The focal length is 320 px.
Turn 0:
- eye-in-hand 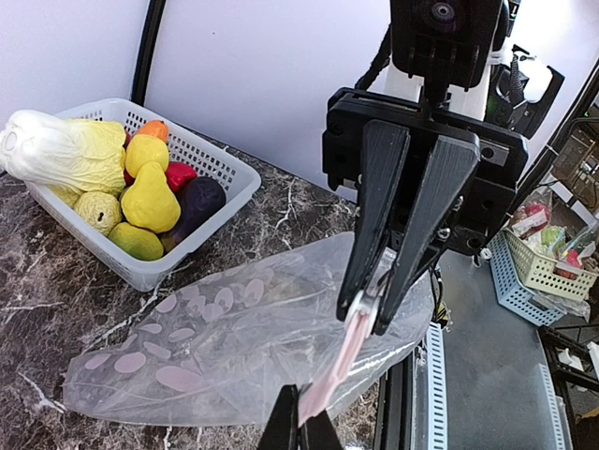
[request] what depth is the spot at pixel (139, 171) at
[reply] About 39.3 cm from the camera.
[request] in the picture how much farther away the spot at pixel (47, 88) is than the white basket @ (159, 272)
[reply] Around 16.0 cm, I think.
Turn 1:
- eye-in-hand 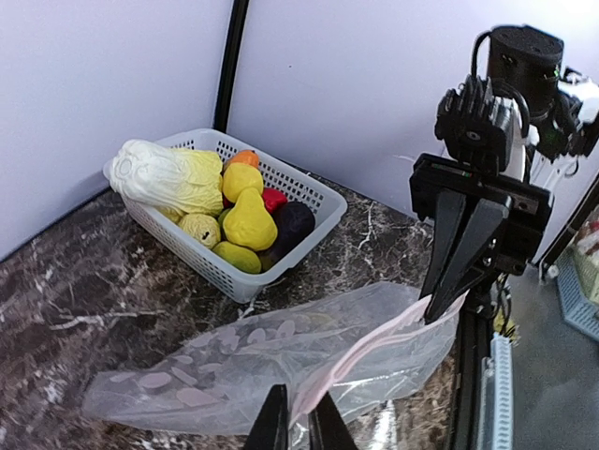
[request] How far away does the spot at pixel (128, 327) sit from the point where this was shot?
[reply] Roughly 37.1 cm.
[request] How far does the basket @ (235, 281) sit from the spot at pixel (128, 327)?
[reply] Looks like 16.0 cm.
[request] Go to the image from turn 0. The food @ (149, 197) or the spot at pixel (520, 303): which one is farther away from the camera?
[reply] The farther one is the spot at pixel (520, 303).
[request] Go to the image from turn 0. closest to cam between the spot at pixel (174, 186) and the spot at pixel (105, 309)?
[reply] Should be the spot at pixel (105, 309).
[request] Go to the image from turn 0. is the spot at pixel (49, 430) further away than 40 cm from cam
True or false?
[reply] false
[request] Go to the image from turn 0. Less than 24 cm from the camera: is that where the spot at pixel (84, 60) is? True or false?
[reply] false
